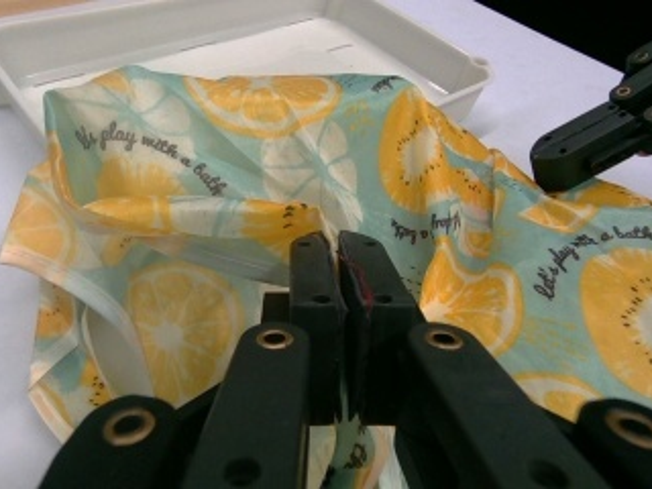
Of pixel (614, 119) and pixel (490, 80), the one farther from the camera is pixel (490, 80).
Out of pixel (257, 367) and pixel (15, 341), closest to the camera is pixel (257, 367).
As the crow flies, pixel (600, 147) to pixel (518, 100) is 256 millimeters.
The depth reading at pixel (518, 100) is 430 millimeters.
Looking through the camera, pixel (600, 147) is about 200 millimeters away.
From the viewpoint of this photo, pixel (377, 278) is 90 millimeters away.
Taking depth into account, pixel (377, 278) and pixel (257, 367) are 34 millimeters apart.
